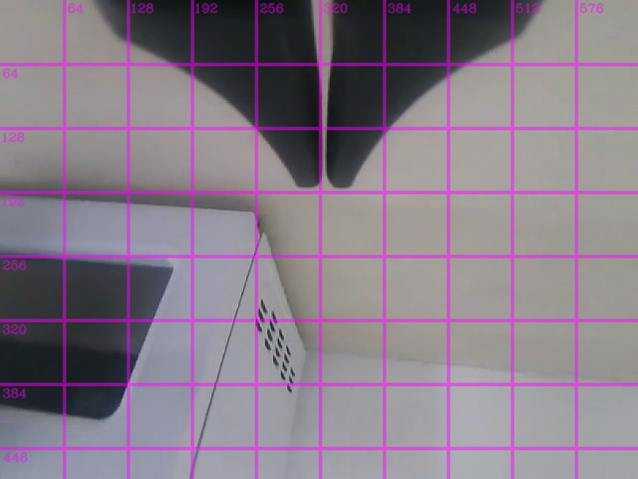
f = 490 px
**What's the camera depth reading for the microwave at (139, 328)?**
36.5 centimetres

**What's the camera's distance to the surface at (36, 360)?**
36.0 centimetres

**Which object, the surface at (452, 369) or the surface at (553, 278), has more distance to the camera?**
The surface at (452, 369)

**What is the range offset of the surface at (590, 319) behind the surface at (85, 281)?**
10.1 centimetres

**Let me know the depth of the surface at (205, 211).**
42.0 centimetres

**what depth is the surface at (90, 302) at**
38.8 centimetres

